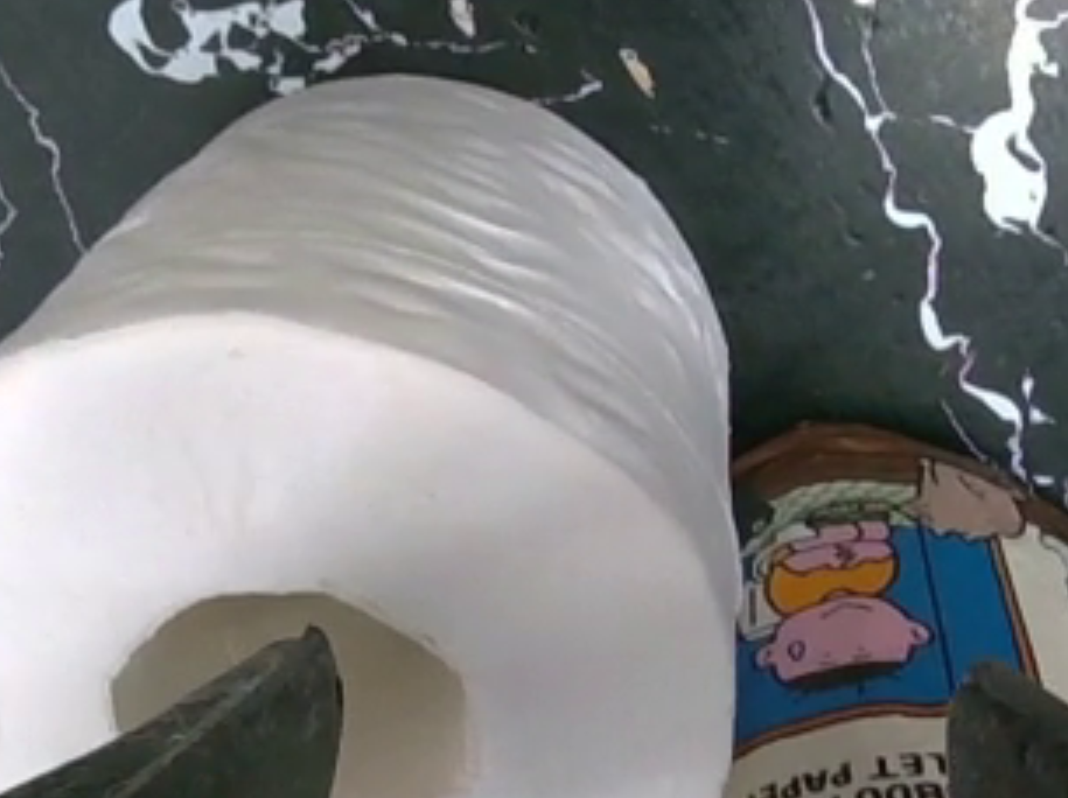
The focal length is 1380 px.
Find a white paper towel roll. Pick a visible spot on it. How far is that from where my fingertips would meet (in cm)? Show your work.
Where the fingertips would meet: at (632, 677), depth ≈ 14.9 cm
White paper towel roll: at (376, 386), depth ≈ 13.5 cm
Forward = object depth - fingertip depth = 13.5 - 14.9 = -1.4 cm
Right of the fingertips ≈ -2.5 cm
Down from the fingertips ≈ -3.0 cm
Distance = √(forward² + right² + down²) = √((-1.4)² + (-2.5)² + (-3.0)²) = 4.1 cm
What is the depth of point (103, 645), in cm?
15.1
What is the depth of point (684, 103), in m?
0.220
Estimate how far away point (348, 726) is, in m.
0.177
